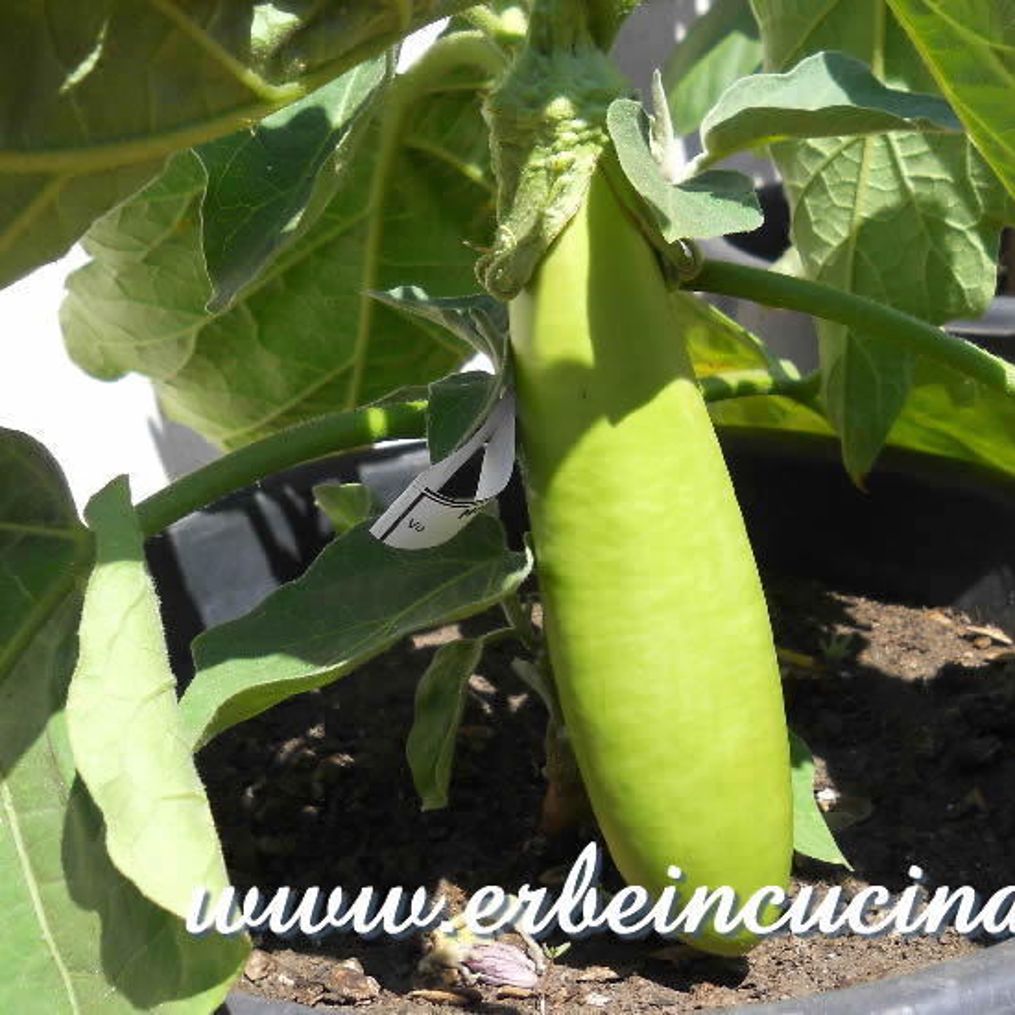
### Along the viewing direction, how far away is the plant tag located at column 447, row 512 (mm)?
599 millimeters

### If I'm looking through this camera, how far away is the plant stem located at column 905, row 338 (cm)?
63.4 centimeters

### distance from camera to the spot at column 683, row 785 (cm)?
59.8 centimeters

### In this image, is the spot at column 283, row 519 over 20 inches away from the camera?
yes

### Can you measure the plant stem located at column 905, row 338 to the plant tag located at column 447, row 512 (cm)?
13.2 centimeters

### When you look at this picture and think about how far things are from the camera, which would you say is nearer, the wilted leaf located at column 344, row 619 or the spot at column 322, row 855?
the wilted leaf located at column 344, row 619

